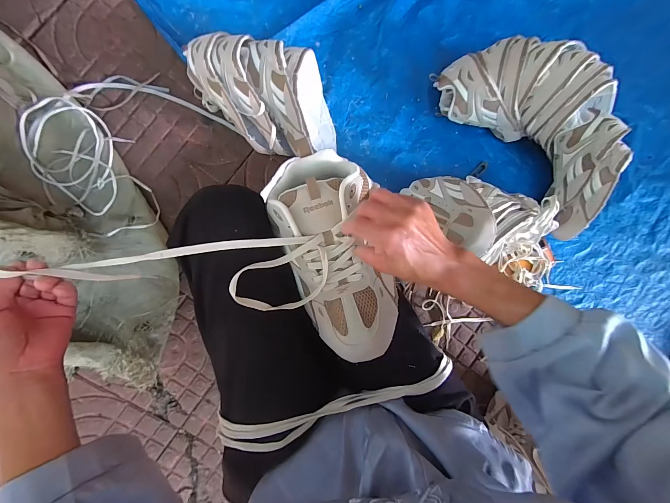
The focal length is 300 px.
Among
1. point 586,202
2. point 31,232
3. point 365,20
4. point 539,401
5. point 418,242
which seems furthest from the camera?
point 365,20

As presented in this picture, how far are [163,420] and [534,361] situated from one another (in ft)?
2.44

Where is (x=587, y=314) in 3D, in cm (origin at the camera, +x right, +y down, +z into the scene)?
(22.7, 5.6, 26.7)

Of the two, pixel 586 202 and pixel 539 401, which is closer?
pixel 539 401

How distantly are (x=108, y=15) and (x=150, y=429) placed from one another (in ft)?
3.06

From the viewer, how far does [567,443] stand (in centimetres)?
28.0

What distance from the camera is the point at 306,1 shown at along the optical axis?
2.387ft

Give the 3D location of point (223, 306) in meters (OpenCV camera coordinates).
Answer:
(-0.119, 0.059, 0.319)

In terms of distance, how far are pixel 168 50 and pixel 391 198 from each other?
0.71 metres

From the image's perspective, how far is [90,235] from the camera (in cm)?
61.5

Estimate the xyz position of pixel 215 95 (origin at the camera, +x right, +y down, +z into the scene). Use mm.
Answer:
(-238, -310, 591)

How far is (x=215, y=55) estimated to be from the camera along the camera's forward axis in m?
0.56

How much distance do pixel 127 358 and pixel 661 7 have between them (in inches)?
61.02

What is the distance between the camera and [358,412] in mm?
352

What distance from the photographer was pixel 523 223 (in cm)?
59.4

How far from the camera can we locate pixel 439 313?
29.23 inches

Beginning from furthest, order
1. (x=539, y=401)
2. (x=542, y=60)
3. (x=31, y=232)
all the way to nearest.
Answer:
(x=542, y=60) → (x=31, y=232) → (x=539, y=401)

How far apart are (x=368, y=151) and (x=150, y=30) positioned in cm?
56.8

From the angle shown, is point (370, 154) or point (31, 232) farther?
point (370, 154)

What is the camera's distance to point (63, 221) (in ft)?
1.93

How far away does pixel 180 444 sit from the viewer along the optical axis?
0.68 meters

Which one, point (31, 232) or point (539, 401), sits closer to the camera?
point (539, 401)

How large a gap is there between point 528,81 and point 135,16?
0.87 m
